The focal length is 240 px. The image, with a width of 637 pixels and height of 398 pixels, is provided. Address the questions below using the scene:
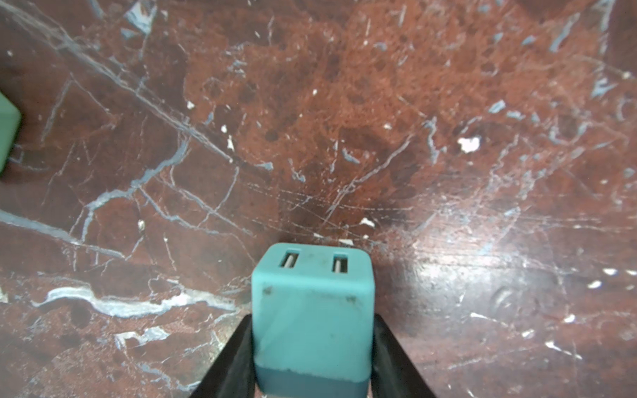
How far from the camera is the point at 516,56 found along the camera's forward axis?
0.236ft

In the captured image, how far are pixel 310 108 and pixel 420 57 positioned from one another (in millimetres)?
39

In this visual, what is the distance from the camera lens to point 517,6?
6.9cm

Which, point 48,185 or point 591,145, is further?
point 48,185

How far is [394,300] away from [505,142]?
67 millimetres

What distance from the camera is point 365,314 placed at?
0.240 ft

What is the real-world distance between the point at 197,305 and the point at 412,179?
113 mm

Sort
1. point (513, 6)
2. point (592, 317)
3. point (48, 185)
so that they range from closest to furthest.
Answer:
point (513, 6) < point (592, 317) < point (48, 185)

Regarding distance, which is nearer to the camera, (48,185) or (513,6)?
(513,6)

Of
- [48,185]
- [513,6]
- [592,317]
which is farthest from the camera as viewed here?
[48,185]

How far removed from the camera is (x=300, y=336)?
0.252ft

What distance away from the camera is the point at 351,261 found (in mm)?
83

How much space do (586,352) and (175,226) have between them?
0.17 meters

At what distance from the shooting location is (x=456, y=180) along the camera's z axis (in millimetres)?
84

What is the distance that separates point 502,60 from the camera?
0.239 feet

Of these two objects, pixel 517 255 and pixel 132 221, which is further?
pixel 132 221

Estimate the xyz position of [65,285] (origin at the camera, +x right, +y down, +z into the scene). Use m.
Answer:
(-0.137, 0.044, 0.128)

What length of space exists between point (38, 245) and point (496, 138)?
0.21 m

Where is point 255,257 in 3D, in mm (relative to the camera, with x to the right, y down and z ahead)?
(-28, 24, 105)

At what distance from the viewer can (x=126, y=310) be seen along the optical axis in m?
0.13

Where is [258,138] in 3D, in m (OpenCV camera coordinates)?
(-0.023, -0.022, 0.091)

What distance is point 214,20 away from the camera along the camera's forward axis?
0.269 ft
